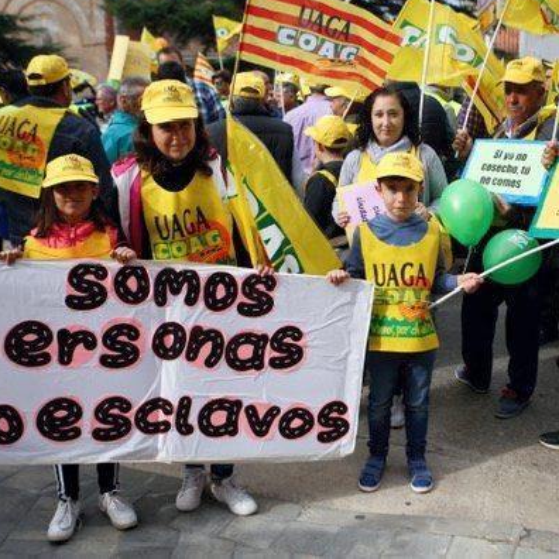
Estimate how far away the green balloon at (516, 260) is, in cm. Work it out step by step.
Endpoints: (482, 258), (543, 258)
Actual size ≈ 29.6 cm
Apparent size = 543 - 482 = 61 px
Focal length ≈ 750 px
Depth = focal length * actual size / apparent size = 750 * 29.6 / 61 = 363.9 cm
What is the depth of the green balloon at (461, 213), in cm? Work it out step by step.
Endpoints: (443, 191), (489, 229)
Actual size ≈ 29.7 cm
Apparent size = sqrt((489 - 443)^2 + (229 - 191)^2) = 60 px
Depth = focal length * actual size / apparent size = 750 * 29.7 / 60 = 371.2 cm
